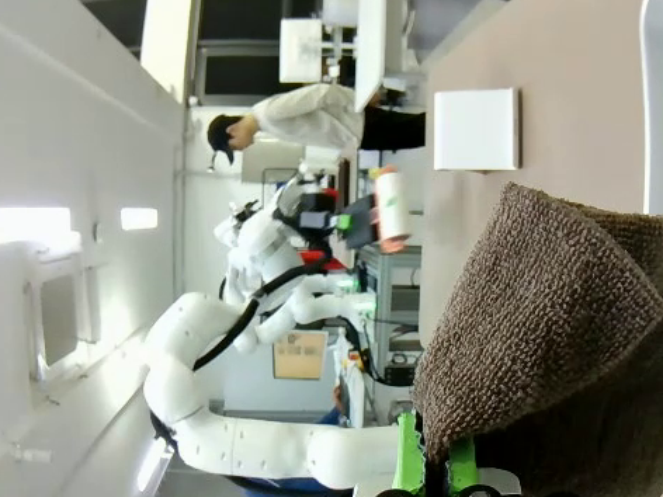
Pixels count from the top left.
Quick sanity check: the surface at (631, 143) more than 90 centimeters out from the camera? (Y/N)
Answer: N
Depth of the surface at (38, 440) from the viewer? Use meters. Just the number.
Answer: 2.405
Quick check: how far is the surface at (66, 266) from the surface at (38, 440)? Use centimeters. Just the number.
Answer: 110.7
